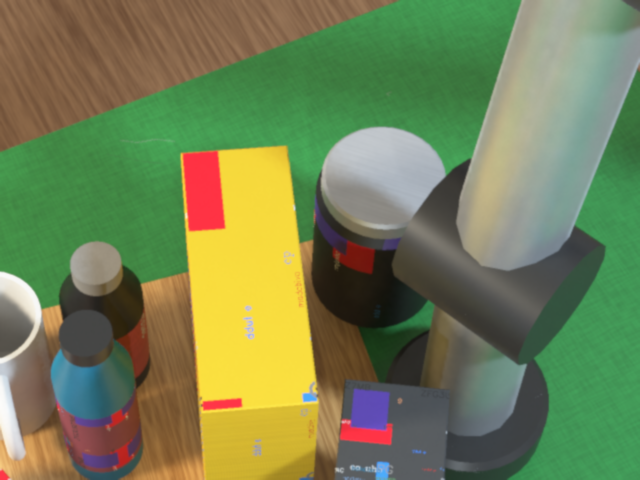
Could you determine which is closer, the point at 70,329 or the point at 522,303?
the point at 522,303

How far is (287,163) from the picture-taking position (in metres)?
0.933

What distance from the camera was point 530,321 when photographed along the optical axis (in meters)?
0.864

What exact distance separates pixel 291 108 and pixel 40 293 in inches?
9.10

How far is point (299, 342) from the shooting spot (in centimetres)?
87.2

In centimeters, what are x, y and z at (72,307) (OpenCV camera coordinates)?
(-14.9, 4.1, 99.6)

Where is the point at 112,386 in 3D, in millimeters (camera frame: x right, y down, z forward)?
(-119, 84, 950)

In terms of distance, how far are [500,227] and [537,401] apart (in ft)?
0.748

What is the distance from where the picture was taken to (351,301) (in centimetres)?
107.6

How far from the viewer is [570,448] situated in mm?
1065

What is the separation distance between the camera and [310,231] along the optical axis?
1.148 metres

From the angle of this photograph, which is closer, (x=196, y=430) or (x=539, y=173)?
(x=539, y=173)

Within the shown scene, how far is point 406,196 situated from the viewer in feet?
3.326

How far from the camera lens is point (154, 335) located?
1.098 meters

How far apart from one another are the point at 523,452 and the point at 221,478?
0.210 metres

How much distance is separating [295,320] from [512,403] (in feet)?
0.658
